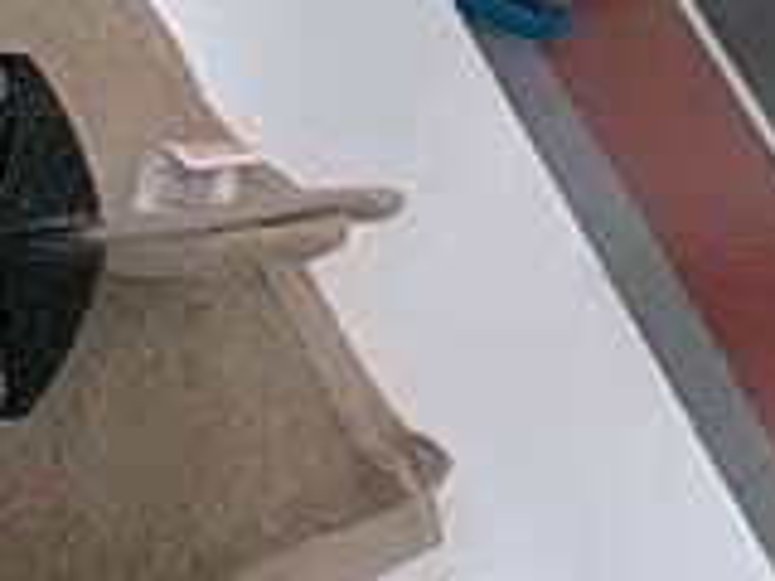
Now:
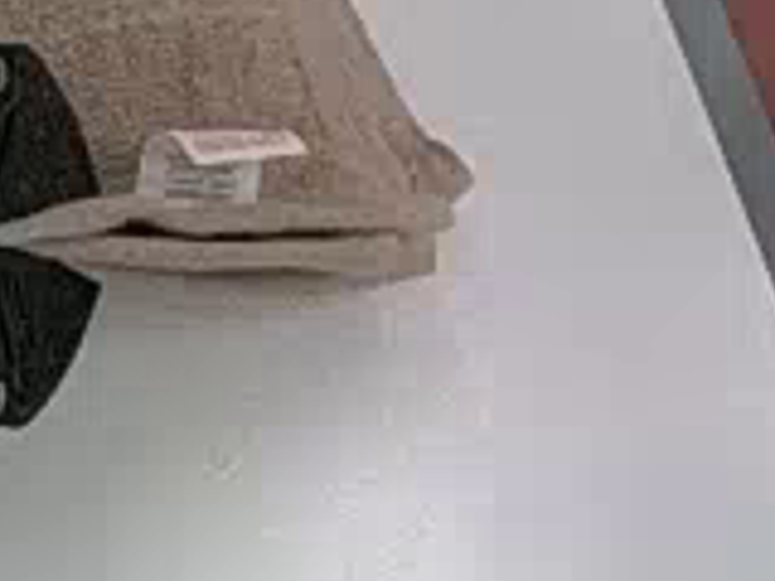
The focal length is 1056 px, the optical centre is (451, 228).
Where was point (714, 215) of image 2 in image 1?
[671, 434]
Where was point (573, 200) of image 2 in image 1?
[558, 445]
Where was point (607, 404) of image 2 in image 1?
out of view
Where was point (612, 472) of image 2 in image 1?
out of view
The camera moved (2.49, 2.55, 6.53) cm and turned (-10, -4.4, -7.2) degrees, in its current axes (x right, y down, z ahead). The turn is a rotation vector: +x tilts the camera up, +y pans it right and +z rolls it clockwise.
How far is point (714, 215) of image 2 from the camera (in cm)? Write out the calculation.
Match in image 1: (671, 434)
Lens distortion: small
Without the rotation = (671, 434) rotated by (10, 4.4, 7.2) degrees = (735, 280)
Parallax in y = 280 - 215 = 65 px
Pixels from centre = 280 - 228 = 52 px
Depth = (focal length * move down - pixels from centre * move ahead) / parallax = (1056 * 2.55 - 52 * 6.53) / 65 = (2692.8 - 339.56) / 65 = 2353.24 / 65 = 36.2 cm
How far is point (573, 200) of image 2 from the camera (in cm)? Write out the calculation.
Match in image 1: (558, 445)
Lens distortion: small
Without the rotation = (558, 445) rotated by (10, 4.4, 7.2) degrees = (621, 276)
Parallax in y = 276 - 200 = 76 px
Pixels from centre = 276 - 228 = 48 px
Depth = (focal length * move down - pixels from centre * move ahead) / parallax = (1056 * 2.55 - 48 * 6.53) / 76 = (2692.8 - 313.44) / 76 = 2379.36 / 76 = 31.3 cm
